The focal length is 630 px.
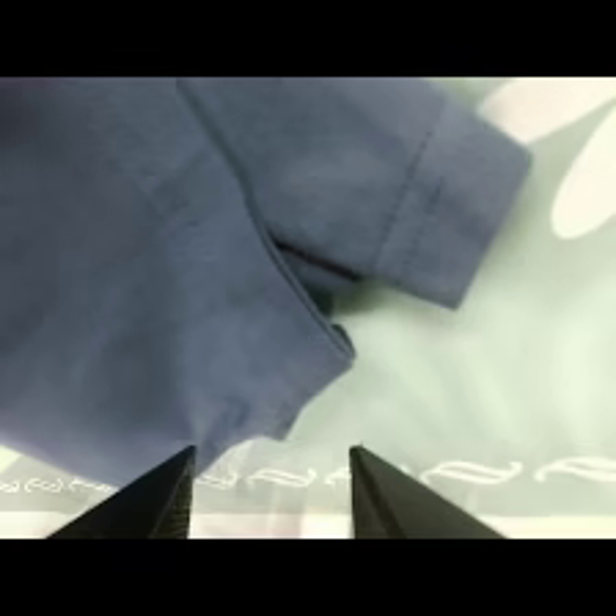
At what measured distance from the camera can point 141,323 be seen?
19.5 cm

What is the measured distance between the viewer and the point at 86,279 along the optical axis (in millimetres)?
188

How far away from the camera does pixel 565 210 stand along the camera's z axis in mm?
148

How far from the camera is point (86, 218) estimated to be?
0.18 m

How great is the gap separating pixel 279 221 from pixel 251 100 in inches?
1.22

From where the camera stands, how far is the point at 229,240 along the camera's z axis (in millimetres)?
177

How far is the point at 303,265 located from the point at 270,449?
95mm

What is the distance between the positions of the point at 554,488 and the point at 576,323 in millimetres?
66

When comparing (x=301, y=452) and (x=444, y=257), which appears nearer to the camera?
(x=444, y=257)

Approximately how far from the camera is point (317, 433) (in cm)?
23.1

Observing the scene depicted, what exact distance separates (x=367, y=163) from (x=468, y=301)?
0.05 m

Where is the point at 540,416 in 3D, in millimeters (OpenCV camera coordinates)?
(81, 22, 187)

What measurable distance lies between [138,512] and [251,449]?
11.3 cm

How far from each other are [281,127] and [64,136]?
5.7 centimetres

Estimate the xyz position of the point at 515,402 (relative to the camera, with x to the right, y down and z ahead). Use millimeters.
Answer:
(74, 18, 188)

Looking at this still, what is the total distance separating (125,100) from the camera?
160 millimetres

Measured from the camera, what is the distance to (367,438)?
222mm

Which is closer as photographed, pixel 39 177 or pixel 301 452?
pixel 39 177

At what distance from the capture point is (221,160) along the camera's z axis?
165 mm

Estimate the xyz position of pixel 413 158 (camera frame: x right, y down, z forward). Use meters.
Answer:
(0.035, -0.044, 0.151)

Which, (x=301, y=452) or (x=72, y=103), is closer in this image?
(x=72, y=103)
